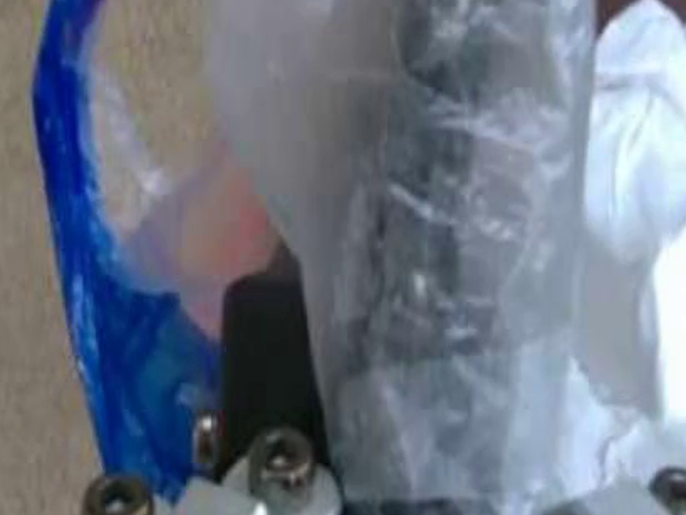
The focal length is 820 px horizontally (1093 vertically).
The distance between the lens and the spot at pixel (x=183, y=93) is 48 centimeters.
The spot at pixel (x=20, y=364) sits 41 centimeters from the camera.
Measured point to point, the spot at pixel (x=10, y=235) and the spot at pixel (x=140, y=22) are 12 centimeters apart.
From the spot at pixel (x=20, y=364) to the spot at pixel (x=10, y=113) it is 10 centimeters.
